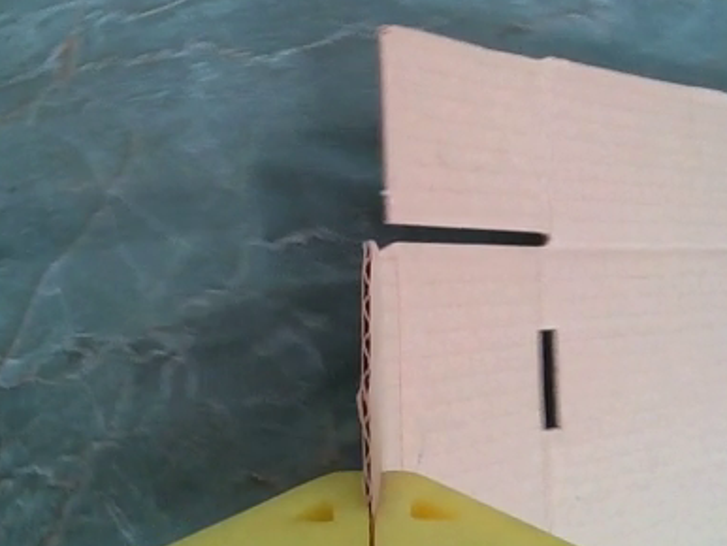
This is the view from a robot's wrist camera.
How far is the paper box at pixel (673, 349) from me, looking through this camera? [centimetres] 17.2
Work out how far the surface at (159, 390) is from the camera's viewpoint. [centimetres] 12.6
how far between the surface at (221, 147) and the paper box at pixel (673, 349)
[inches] 4.4
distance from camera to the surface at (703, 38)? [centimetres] 22.4
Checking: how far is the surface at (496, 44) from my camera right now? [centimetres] 18.0
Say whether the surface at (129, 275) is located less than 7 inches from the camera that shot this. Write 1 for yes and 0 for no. 1
